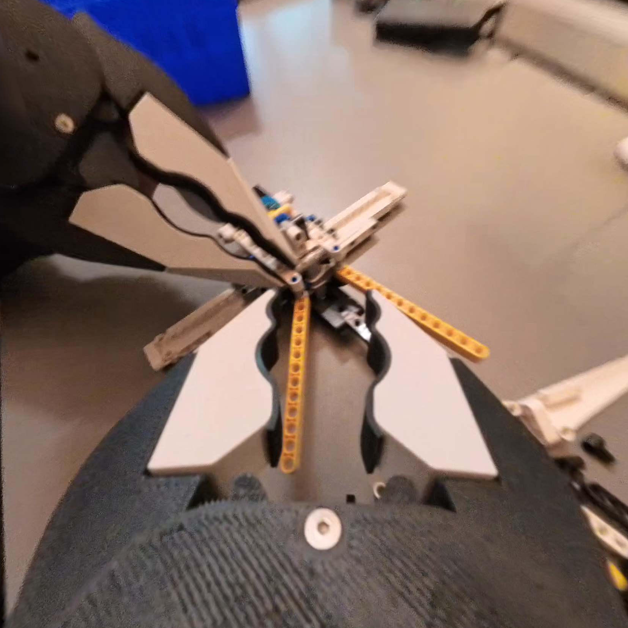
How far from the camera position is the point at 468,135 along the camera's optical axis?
297mm

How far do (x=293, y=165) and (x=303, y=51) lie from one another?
0.753 ft

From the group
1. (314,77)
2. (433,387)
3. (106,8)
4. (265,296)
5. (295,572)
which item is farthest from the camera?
(314,77)

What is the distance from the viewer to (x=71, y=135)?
12.5cm

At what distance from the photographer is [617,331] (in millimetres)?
190

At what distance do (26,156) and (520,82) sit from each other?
0.440m

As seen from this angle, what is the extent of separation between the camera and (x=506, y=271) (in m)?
0.221

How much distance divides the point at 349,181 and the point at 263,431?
0.265 meters

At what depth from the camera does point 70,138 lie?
125 mm

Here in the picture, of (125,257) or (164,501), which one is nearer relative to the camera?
(164,501)

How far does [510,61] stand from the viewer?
350 millimetres

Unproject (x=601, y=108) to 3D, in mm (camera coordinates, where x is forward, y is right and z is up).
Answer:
(295, 286, 204)

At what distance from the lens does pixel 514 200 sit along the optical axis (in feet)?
0.824

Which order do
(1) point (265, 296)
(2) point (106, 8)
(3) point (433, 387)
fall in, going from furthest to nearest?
1. (2) point (106, 8)
2. (1) point (265, 296)
3. (3) point (433, 387)

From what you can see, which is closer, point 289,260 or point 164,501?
point 164,501

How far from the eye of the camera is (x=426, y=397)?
3.04 inches

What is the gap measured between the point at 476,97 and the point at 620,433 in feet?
1.115

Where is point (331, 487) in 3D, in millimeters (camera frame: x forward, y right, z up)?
(167, 10, -96)

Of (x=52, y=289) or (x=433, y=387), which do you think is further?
(x=52, y=289)

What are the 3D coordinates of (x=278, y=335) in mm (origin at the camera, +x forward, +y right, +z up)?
(217, -25, -16)

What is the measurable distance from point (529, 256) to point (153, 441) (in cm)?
26.2

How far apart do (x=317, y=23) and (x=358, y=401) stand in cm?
53.8

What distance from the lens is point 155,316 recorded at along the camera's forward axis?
23.6cm
